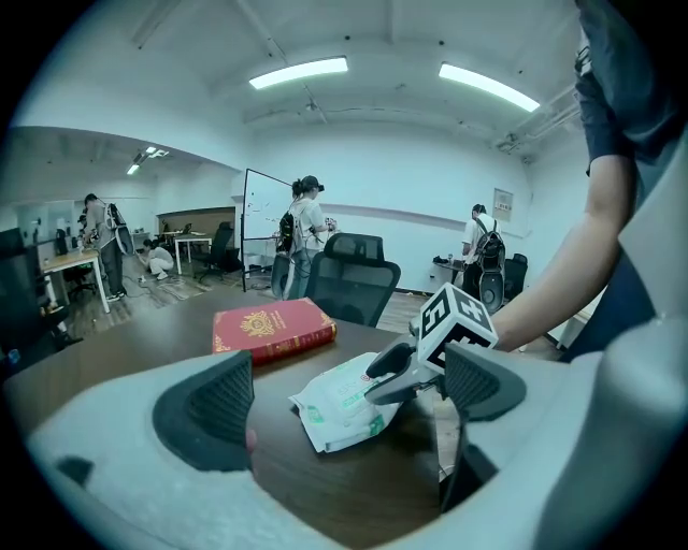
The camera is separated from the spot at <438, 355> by 0.14m.
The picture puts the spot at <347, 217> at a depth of 2.93m.
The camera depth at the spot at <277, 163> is 2.80m.
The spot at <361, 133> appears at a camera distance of 2.42m.
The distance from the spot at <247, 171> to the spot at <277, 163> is 1.47m.
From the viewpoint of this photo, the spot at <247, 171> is 1.67m away.
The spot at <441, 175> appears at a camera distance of 2.37m.
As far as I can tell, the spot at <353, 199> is 2.76m from the camera.
